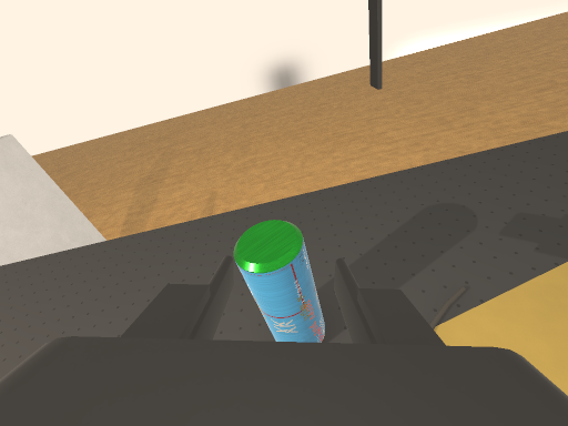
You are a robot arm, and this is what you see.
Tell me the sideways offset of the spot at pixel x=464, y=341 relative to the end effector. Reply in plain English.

Roughly 158 mm to the right for the spot at pixel x=464, y=341.

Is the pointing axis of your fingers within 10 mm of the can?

No

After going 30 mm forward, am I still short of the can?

Yes

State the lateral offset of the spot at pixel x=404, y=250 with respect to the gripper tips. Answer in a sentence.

It's 148 mm to the right.

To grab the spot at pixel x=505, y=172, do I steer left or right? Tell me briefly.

Looks like right.

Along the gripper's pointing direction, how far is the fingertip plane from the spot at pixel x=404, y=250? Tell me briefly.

180 mm from the fingertips.

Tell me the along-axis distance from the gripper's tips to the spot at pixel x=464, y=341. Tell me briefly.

75 mm or so.

